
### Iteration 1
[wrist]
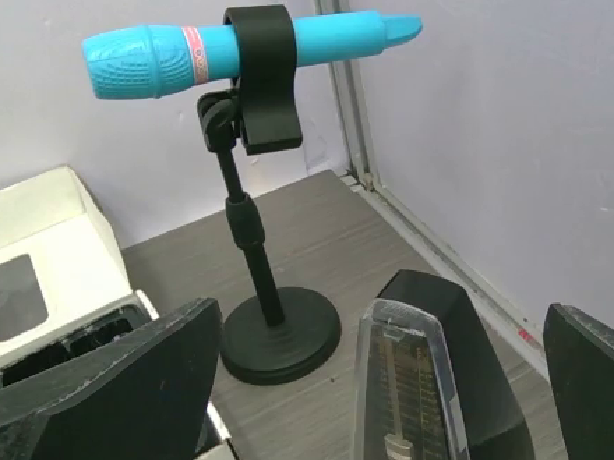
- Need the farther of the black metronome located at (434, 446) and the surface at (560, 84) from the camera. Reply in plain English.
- The surface at (560, 84) is deeper.
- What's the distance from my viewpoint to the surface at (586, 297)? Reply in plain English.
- Its depth is about 0.441 m.

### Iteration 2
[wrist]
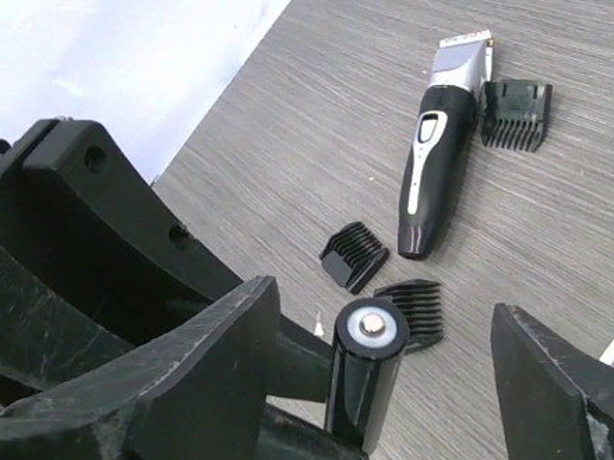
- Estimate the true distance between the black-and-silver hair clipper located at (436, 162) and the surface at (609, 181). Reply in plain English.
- That's roughly 0.113 m.
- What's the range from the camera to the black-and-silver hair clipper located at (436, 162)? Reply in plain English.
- Approximately 0.408 m.
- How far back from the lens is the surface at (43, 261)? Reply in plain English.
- Roughly 0.175 m.
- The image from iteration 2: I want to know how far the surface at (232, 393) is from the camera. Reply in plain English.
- Close to 0.113 m.
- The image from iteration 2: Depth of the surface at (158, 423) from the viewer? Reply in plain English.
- Somewhere near 0.080 m.

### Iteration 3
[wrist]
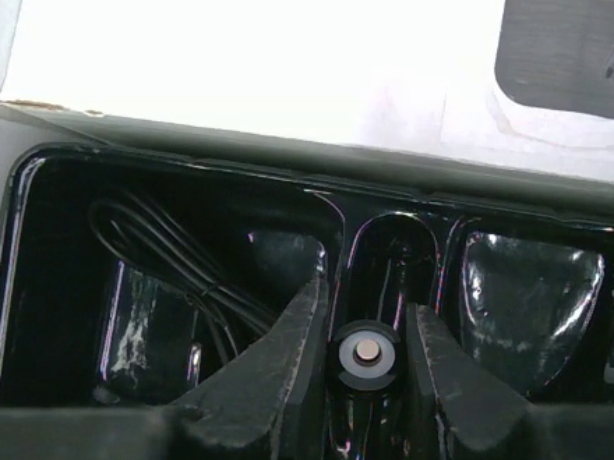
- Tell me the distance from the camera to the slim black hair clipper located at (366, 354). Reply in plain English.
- Roughly 0.119 m from the viewpoint.
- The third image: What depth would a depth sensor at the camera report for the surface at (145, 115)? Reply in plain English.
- 0.181 m, roughly.
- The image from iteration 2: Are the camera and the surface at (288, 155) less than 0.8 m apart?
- yes
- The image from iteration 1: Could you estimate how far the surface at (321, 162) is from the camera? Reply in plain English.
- About 0.810 m.
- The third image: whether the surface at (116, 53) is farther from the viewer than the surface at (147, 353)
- no
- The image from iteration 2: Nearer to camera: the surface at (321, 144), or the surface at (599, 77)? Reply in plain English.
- The surface at (599, 77) is nearer the lens.
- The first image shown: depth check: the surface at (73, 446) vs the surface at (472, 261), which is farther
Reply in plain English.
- I'd go with the surface at (472, 261).
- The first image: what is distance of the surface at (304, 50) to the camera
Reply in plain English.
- Roughly 0.418 m.
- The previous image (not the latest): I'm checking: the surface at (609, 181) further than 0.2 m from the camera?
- yes
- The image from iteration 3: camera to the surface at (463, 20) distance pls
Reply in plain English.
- About 0.161 m.
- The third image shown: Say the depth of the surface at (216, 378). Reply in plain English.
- That's 0.092 m.
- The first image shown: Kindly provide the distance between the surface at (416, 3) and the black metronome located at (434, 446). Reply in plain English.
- The distance is about 0.397 m.
